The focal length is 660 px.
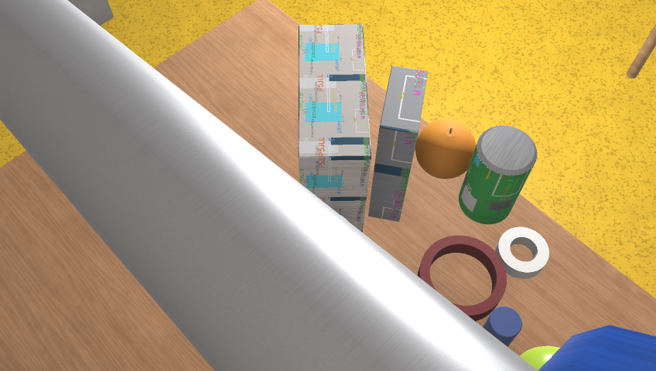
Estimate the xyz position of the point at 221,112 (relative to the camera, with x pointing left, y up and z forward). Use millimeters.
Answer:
(145, 99, 896)

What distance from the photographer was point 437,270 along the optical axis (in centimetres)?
77.9

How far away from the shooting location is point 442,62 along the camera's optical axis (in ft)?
5.945

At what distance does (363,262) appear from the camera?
24.7cm

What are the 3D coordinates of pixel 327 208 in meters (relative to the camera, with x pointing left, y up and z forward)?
(0.000, -0.010, 0.284)

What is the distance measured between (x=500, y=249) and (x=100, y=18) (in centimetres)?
147.2

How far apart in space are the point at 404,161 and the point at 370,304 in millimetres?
478

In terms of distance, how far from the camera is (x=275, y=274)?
0.795 ft

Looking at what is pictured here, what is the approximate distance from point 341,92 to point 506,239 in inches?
11.64

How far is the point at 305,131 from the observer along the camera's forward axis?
59.7cm

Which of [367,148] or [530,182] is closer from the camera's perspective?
[367,148]

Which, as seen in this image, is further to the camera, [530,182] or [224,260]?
[530,182]

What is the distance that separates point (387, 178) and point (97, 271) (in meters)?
0.356

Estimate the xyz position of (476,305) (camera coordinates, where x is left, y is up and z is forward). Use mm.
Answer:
(-165, -133, 731)

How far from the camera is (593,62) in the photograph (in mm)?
1816

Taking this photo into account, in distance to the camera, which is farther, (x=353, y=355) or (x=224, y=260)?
(x=224, y=260)

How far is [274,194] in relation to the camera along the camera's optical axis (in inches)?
10.78

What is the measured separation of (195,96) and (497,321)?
502mm

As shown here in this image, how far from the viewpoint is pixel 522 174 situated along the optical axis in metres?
0.712

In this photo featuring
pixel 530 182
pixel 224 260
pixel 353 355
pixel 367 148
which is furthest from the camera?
pixel 530 182

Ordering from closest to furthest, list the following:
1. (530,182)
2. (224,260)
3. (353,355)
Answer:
(353,355) → (224,260) → (530,182)

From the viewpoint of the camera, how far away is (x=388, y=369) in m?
0.212

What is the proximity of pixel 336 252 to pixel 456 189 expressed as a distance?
60.9cm
